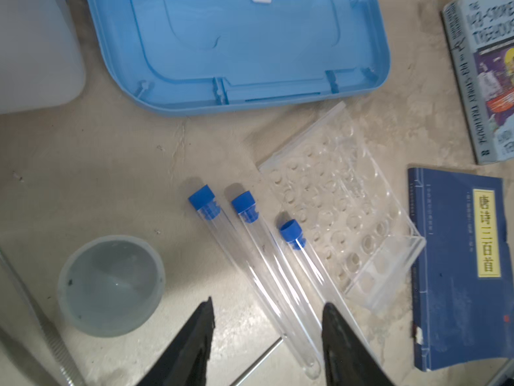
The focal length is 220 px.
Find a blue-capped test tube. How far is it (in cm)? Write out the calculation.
Position in the image: (259, 274)
Edges: (199, 189), (321, 368)
Span in pixels = √((321 − 199)² + (368 − 189)²) = 217 px
Actual span ≈ 16.6 cm
Distance from the camera = focal length × actual span ÷ span in pixels = 220 × 16.6 ÷ 217 = 16.8 cm
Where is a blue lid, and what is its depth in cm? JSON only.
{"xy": [195, 56], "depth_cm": 16.4}
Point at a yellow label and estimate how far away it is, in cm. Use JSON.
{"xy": [488, 266], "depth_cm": 24.4}
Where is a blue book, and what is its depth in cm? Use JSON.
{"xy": [464, 301], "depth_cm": 23.0}
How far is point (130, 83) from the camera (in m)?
0.146
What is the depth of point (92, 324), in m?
0.105
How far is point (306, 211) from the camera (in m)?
0.189
